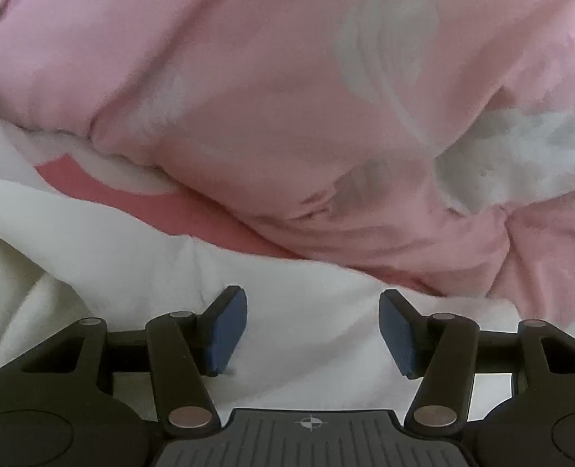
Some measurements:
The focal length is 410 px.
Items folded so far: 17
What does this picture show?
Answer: It shows rumpled pink and white fabric close up, with the dark fingers of a gripper along the bottom edge.
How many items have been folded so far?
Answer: 17 items have been folded so far.
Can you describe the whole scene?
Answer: Soft pink fabric with pale patches lies in folds across the upper part of the view, and smooth white fabric lies below it. A strip of deeper pinkish red shows between them on the left. Two black gripper fingers with bluish-grey tips reach in from the bottom.
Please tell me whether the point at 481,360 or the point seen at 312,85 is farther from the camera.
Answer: the point seen at 312,85
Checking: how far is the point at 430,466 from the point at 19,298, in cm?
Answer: around 12 cm
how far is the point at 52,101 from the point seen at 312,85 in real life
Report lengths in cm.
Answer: around 13 cm
